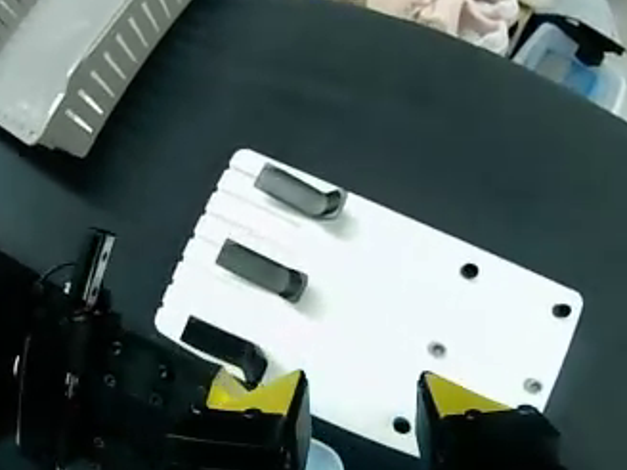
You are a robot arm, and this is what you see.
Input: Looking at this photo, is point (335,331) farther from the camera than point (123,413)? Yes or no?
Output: Yes.
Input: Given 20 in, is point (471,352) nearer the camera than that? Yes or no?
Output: Yes.
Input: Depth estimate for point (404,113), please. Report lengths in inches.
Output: 12.4
